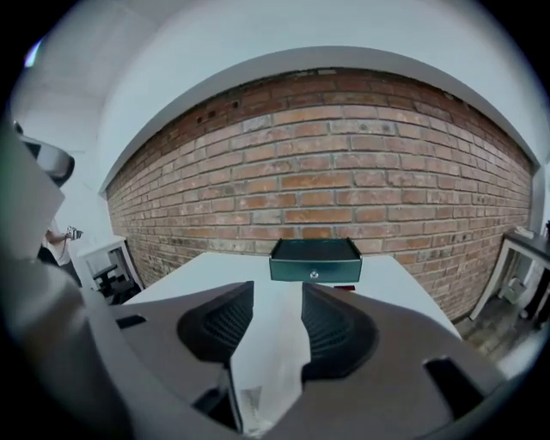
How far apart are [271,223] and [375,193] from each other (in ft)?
1.258

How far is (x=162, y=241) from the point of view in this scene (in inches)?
27.53

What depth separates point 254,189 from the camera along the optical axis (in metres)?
0.466

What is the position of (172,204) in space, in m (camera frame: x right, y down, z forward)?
(-0.584, -0.083, 0.600)

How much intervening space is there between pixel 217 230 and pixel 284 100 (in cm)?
59.1

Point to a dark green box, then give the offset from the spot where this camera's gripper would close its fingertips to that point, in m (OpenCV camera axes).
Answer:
(314, 259), offset (0.103, 0.052, 0.226)

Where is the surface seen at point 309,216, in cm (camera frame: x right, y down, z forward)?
(11.0, -1.3, 44.0)

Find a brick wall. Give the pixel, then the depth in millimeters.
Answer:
[344,171], 382 millimeters

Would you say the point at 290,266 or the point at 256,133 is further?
the point at 256,133

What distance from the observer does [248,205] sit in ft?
1.595

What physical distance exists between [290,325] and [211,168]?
590mm

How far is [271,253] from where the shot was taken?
0.358 metres

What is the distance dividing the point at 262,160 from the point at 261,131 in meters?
0.111

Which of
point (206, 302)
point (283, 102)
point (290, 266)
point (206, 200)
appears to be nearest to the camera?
point (206, 302)

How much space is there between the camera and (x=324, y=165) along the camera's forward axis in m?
0.393

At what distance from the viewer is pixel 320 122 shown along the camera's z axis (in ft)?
1.189

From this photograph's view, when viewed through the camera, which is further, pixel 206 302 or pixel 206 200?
pixel 206 200

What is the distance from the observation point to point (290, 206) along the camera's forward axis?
449mm

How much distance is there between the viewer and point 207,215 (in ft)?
1.789
